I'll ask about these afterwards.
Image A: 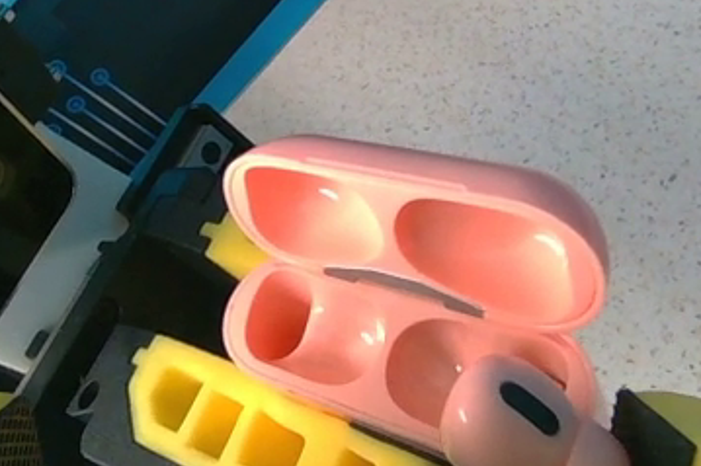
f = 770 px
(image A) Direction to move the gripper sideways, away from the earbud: left.
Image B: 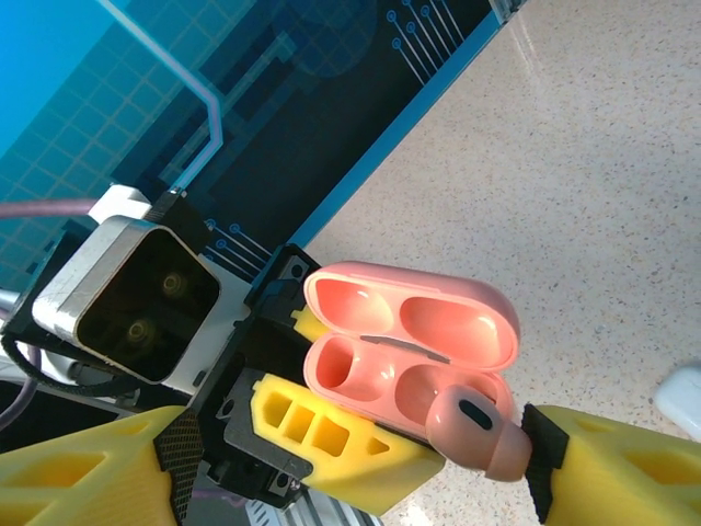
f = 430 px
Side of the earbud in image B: right.
